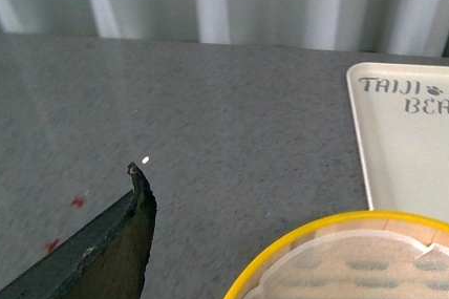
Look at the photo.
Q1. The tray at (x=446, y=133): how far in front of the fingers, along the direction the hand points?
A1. 32.9cm

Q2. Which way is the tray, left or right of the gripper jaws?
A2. right

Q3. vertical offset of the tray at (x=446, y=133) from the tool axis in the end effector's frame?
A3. down by 20.0cm

